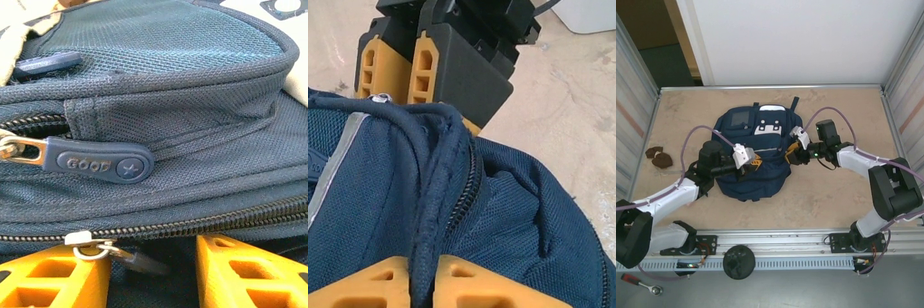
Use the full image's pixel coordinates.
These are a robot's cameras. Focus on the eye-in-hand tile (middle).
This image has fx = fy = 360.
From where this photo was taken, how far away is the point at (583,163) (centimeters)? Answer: The depth is 31.8 cm.
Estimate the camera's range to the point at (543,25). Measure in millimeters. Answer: About 508 mm.
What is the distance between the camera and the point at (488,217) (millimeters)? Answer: Around 125 mm.
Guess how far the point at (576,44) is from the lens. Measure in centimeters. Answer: Depth: 46.6 cm.
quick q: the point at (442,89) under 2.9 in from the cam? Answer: nope
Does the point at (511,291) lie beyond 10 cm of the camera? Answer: nope
